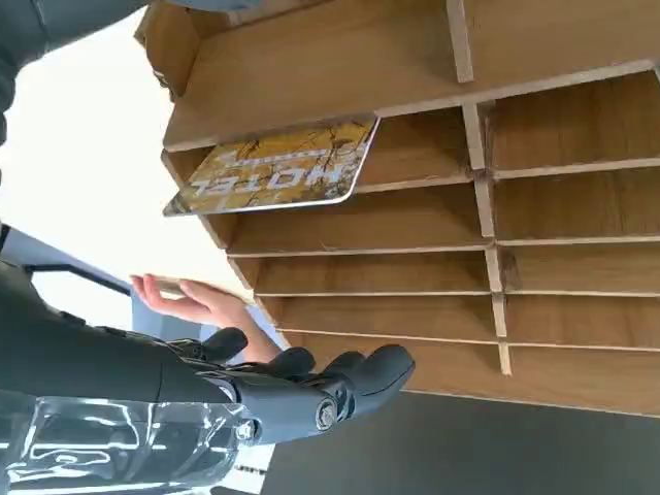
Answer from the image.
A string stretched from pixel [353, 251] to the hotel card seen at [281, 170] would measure 5 cm.
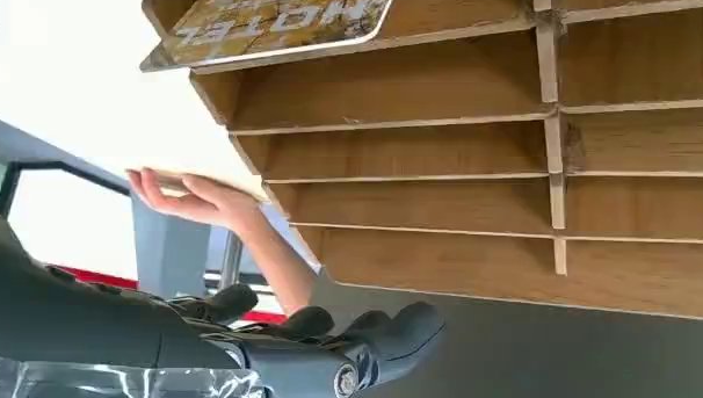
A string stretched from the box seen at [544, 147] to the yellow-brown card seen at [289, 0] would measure 9 cm.
